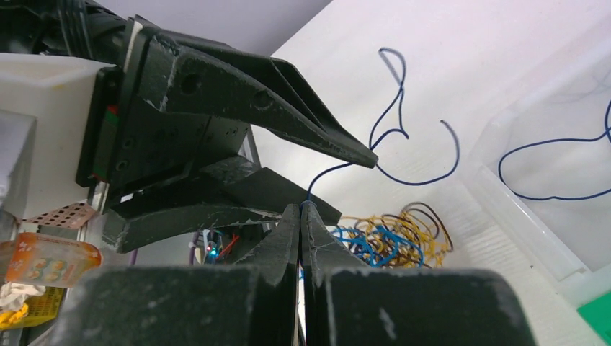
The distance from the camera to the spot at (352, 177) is 37 cm.
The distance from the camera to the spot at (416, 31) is 40 cm.
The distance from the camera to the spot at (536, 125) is 28 cm.
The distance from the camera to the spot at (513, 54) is 31 cm.
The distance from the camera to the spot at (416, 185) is 32 cm.
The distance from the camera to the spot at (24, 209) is 11 cm.
